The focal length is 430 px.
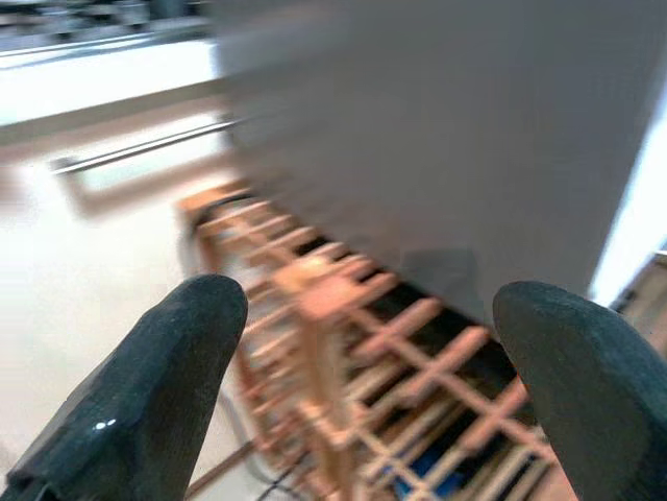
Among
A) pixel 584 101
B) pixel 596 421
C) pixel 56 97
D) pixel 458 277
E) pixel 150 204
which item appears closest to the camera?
pixel 596 421

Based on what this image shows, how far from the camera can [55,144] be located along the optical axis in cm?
40.6

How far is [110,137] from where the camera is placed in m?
0.436

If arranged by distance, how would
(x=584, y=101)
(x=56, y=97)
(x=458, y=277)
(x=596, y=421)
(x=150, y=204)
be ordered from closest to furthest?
(x=596, y=421)
(x=584, y=101)
(x=458, y=277)
(x=56, y=97)
(x=150, y=204)

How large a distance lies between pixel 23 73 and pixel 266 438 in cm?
65.2

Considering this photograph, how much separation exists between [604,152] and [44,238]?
0.491 meters

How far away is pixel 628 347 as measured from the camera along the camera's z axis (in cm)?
6.5

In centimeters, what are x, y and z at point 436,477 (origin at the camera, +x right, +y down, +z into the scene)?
(9.2, 21.2, 40.4)

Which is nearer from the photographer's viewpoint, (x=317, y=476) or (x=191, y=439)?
(x=191, y=439)

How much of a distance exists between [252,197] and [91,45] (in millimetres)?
225

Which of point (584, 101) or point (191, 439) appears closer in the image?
point (191, 439)

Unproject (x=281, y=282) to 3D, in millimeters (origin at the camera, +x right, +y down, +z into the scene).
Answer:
(-53, 25, 386)

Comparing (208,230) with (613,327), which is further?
(208,230)

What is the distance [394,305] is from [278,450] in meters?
0.535

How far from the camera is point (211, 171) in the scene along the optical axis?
1.734 feet

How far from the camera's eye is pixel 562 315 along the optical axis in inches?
3.02

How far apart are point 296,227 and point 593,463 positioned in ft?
1.300

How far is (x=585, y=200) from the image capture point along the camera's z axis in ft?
0.689

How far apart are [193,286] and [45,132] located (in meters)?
0.413

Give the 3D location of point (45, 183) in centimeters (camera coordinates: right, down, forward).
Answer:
(-29.0, -7.1, 41.2)

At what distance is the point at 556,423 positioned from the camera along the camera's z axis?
8.0cm

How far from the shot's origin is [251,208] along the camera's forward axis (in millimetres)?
496

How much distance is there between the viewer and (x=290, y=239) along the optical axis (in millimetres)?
441
